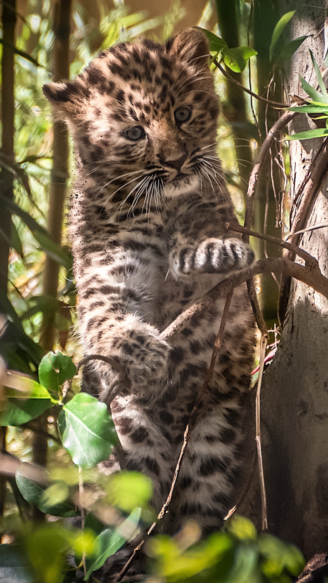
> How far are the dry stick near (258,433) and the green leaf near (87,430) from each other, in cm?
Approximately 17cm.
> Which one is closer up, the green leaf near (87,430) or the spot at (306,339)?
The green leaf near (87,430), by the look of it.
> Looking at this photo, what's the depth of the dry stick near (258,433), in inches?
About 29in.
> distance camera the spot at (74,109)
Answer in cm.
I'd estimate 98cm.
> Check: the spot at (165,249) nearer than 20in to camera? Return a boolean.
false
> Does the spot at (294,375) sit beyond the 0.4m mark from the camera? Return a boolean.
true
